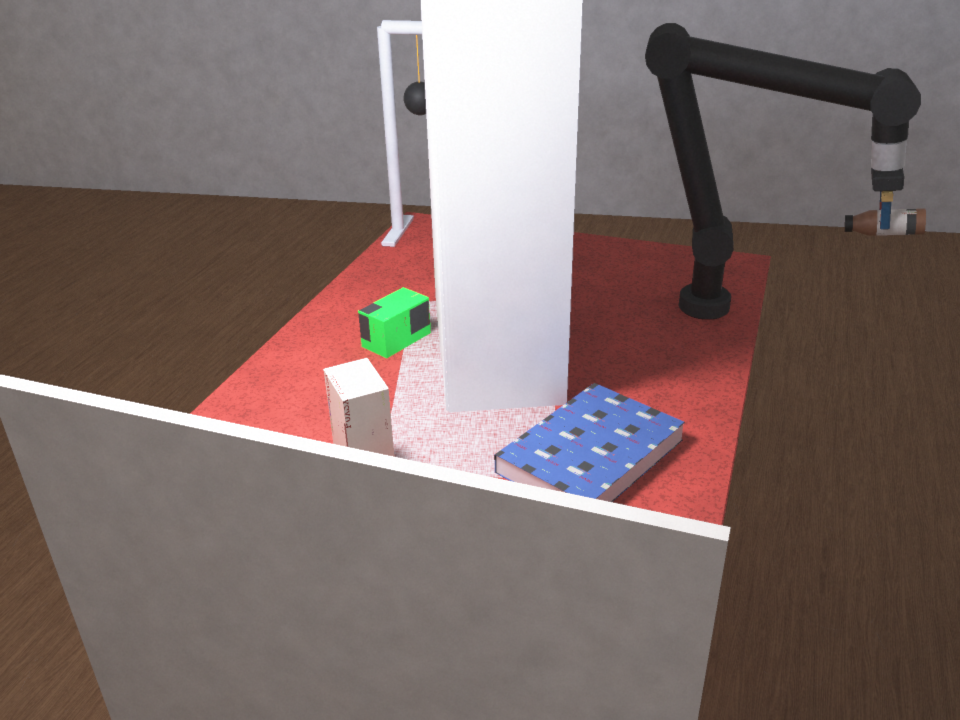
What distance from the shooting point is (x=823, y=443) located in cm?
274.3

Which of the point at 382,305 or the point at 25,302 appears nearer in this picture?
the point at 382,305

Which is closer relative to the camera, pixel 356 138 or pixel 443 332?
pixel 443 332

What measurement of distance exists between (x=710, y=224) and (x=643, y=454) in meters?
0.534

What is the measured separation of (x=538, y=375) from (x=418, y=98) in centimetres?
75.3

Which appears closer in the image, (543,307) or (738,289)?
(543,307)

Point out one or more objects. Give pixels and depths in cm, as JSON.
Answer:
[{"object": "ball", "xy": [415, 98], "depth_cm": 188.5}, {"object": "book", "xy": [591, 446], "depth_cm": 133.1}]

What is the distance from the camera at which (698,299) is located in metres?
1.714

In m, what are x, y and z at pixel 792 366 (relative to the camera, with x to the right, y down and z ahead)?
(1.082, 0.023, 3.116)

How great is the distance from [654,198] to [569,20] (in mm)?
3130

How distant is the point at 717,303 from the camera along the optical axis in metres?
1.701

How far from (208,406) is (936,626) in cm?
175.0

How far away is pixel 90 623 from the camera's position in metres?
1.305

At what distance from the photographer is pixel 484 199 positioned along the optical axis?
1284 mm

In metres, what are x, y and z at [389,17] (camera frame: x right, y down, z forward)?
(-0.400, -1.515, 3.980)

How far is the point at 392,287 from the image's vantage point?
1.858 m

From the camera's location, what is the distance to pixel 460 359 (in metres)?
1.421

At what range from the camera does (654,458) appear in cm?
134.1
